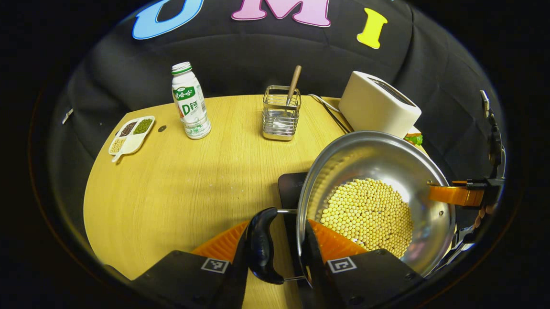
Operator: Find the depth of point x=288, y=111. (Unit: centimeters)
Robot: 30.1 cm
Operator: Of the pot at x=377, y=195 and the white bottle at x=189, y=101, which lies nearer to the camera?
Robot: the pot
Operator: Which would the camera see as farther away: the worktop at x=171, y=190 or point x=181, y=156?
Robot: point x=181, y=156
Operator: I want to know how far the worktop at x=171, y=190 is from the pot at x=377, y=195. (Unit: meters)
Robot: 0.370 m
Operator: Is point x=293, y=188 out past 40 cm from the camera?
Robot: nope
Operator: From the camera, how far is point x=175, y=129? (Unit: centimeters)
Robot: 36.3 cm
